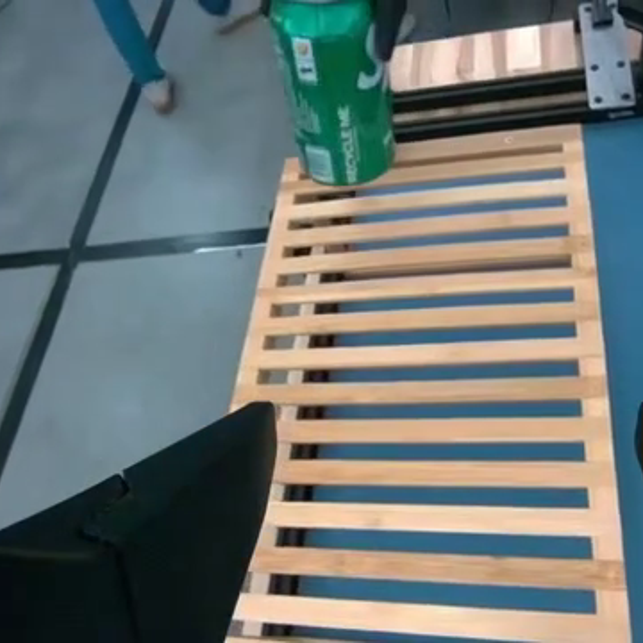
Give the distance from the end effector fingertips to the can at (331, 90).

276 mm

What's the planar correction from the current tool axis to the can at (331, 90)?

53 mm to the left, then 70 mm up

